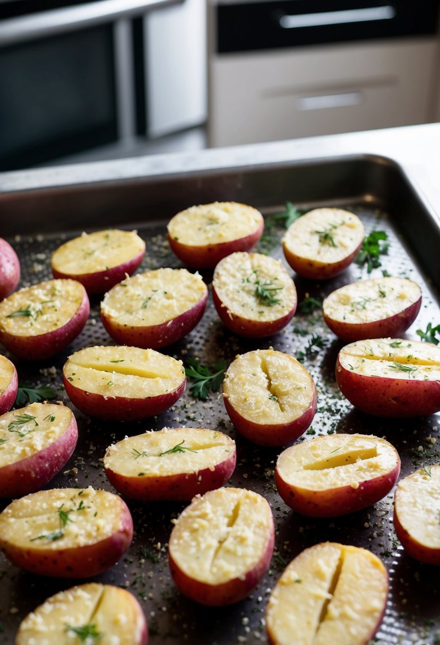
object width the halved red potato @ <171, 463> (cm):
3.7
width (the parsley sprig @ <204, 377>) (cm):
2.4
max dimension of the halved red potato @ <171, 463> (cm):
6.7
depth order the parsley sprig @ <204, 377> vs the halved red potato @ <171, 463> - farther:
parsley sprig
the herb garnish @ <373, 250> range from camera (cm):
74.8
